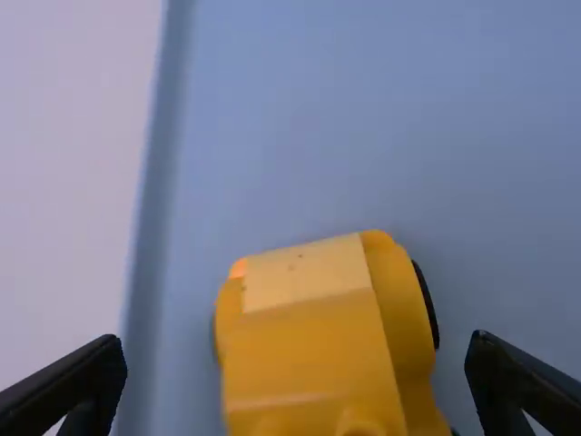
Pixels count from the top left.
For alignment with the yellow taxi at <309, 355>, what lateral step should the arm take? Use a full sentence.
The side offset from the fingertips to the yellow taxi at <309, 355> works out to 3 mm to the right.

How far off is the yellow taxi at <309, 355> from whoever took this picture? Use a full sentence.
The yellow taxi at <309, 355> is at a depth of 77 mm.

